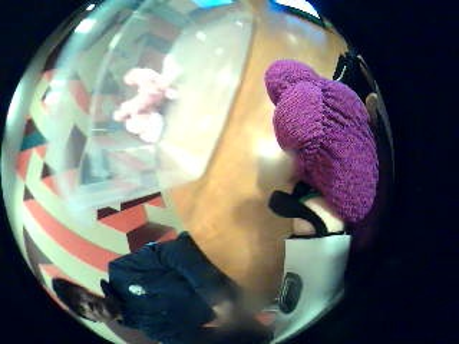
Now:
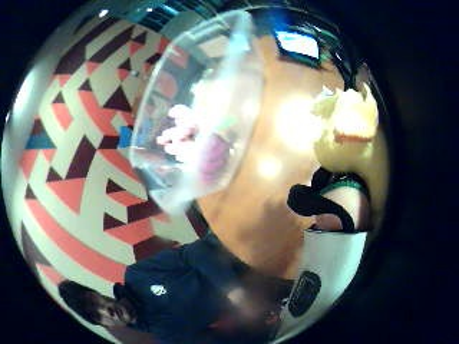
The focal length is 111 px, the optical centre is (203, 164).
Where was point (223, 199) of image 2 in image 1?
[198, 194]
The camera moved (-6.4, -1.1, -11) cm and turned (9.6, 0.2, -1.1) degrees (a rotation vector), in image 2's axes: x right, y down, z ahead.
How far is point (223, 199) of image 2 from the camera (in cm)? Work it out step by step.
Match in image 1: (198, 194)
Lens distortion: small
Without the rotation = (198, 194) rotated by (-9.6, -0.2, 1.1) degrees = (196, 215)
Disparity in x = 196 - 223 = -27 px
Pixels from centre = 196 - 203 = -7 px
Depth = (focal length · move right - pixels from centre · move ahead) / disparity = (111 · (-6.4) - (-7) · (-11)) / (-27) = (-710.4 - 77) / (-27) = -787.4 / (-27) = 29.2 cm
